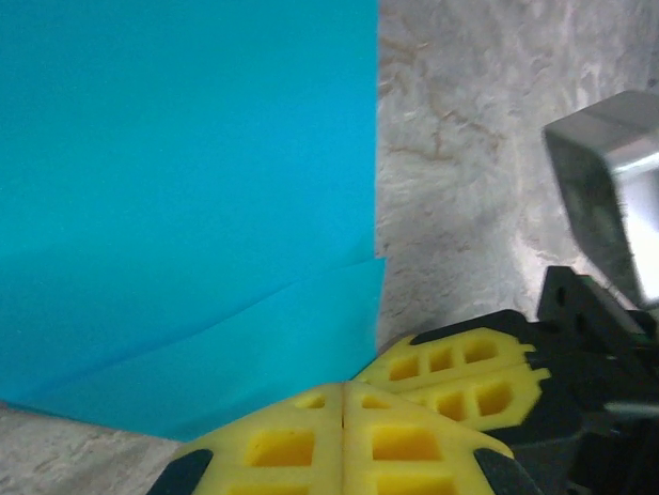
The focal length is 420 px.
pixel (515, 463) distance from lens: 59 mm.
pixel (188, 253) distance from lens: 89 mm.
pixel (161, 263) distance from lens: 85 mm.
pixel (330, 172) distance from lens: 115 mm.
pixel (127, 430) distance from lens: 86 mm.
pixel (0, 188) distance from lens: 64 mm.
